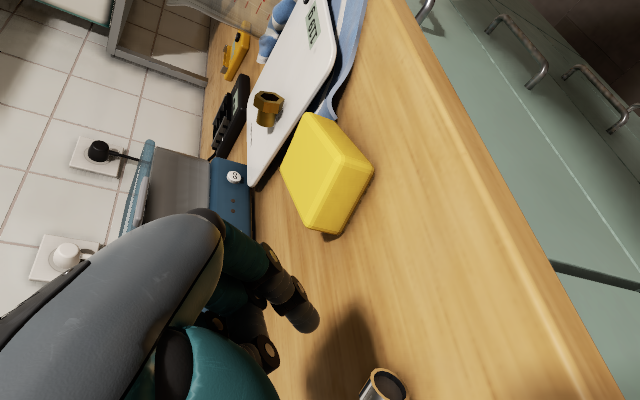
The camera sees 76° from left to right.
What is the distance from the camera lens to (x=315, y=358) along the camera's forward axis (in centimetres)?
32.0

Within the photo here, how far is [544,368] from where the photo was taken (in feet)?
0.548

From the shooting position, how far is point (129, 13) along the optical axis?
117.3cm

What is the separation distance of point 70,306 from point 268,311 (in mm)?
347

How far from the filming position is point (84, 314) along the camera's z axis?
81 mm

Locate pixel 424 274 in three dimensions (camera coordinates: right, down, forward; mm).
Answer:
(60, 43, 238)

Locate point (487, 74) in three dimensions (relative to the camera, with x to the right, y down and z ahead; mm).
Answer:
(195, -146, 480)

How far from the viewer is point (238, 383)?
94 millimetres

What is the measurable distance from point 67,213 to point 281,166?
537 millimetres

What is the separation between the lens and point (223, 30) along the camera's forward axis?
3.571ft

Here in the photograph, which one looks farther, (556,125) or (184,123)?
(184,123)

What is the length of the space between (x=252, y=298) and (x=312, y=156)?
0.170 meters

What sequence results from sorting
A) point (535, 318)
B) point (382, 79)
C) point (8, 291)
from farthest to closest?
point (8, 291)
point (382, 79)
point (535, 318)

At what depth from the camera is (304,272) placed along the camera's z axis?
0.369 meters

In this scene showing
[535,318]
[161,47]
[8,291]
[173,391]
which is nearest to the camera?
[173,391]

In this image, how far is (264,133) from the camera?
0.503m

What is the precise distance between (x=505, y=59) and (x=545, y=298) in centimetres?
49.5

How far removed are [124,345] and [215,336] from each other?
23 millimetres

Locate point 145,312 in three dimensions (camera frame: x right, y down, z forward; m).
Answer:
(-0.038, 0.024, 0.089)

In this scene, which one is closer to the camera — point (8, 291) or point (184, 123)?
point (8, 291)

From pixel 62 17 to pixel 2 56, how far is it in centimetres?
22.6

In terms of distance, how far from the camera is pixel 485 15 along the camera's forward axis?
0.717 meters
